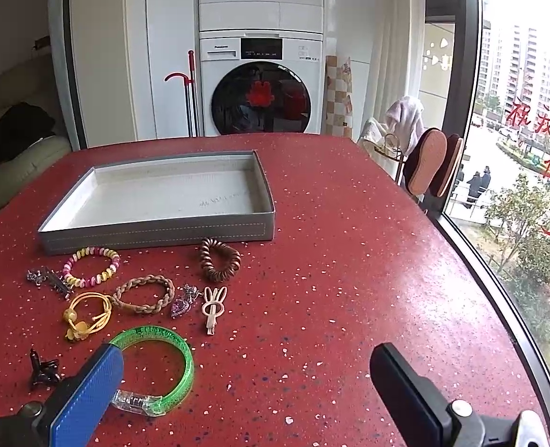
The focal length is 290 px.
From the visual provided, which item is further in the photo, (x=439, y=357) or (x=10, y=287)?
(x=10, y=287)

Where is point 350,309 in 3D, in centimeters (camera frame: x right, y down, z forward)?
(7.0, 7.6, 25.1)

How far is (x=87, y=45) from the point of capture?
876 mm

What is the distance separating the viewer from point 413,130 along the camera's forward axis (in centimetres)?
92.6

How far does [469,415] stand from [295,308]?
199 mm

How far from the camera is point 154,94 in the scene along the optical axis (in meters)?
1.325

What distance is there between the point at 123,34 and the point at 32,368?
4.018 ft

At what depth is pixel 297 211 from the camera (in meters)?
0.391

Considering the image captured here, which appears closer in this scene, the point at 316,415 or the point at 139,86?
the point at 316,415

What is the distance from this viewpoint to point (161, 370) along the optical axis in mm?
186

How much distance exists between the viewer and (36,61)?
1.105 meters

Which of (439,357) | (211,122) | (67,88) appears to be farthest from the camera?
(211,122)

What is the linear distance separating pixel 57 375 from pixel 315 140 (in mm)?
668

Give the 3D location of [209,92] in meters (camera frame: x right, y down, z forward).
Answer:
(-0.307, -0.660, 1.328)

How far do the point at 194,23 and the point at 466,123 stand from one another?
1289 mm

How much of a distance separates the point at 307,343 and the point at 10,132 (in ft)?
5.236

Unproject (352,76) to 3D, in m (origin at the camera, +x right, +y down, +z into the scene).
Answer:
(0.434, -0.814, 1.426)

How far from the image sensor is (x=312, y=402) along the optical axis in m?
0.174

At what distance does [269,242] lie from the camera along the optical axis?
0.328 m

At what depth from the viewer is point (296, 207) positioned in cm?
40.1

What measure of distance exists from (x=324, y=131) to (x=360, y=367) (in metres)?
1.481

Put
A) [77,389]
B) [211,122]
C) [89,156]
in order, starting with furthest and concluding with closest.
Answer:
[211,122], [89,156], [77,389]
